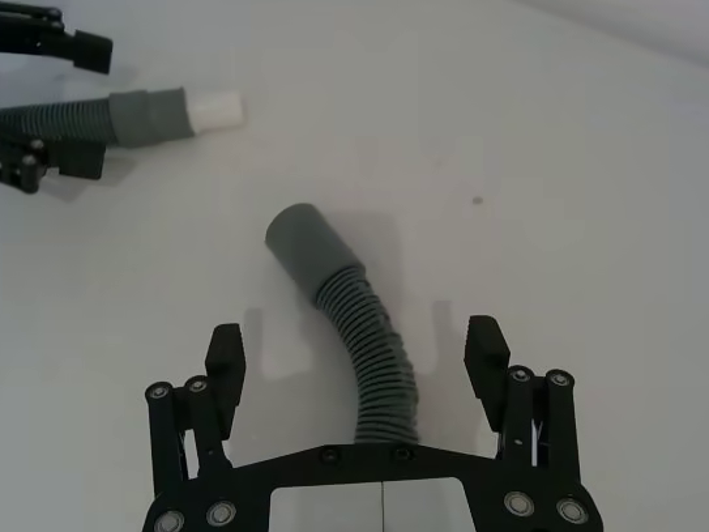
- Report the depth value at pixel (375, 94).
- 28.2cm
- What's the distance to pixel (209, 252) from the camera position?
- 23.0cm
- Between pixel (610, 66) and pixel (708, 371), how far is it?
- 17.7cm
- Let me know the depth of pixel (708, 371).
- 20.1cm
